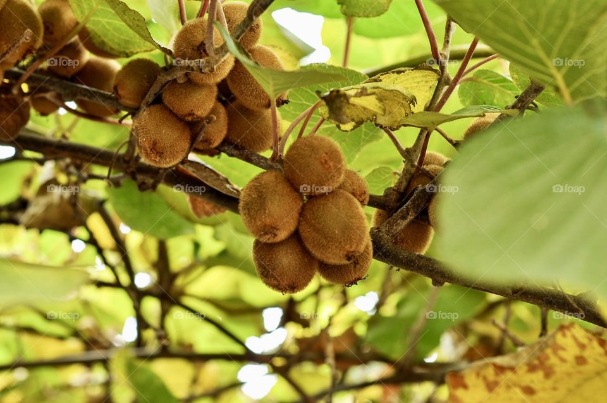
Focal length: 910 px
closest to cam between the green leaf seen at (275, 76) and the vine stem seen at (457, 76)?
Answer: The closer one is the green leaf.
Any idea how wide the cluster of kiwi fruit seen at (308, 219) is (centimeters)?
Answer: Approximately 9.5 centimeters.
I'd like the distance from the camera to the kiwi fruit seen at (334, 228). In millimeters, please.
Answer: 686 millimeters from the camera.
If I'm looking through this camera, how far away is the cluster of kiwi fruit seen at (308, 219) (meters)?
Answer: About 0.704 meters.
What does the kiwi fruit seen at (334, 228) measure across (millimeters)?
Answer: It measures about 51 millimeters.
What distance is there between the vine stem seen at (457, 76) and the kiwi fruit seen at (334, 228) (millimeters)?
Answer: About 174 millimeters.
